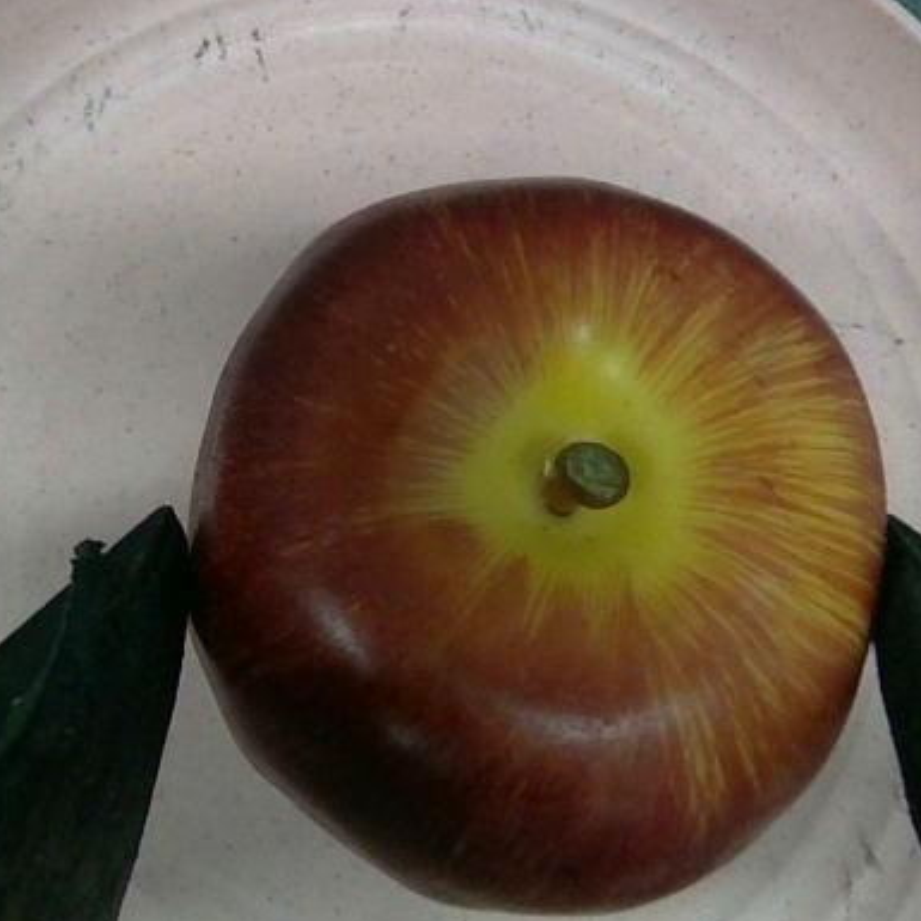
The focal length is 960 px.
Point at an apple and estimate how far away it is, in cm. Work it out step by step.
Pixel: (537, 510)
Edge pixels: (194, 545), (881, 545)
Apparent span = 881 - 194 = 687 px
Real span: about 6.6 cm
Depth = focal length * real span / apparent span = 960 * 6.6 / 687 = 9.2 cm
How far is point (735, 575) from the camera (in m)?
0.09
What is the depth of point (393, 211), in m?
0.10
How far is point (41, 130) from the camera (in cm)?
16.0
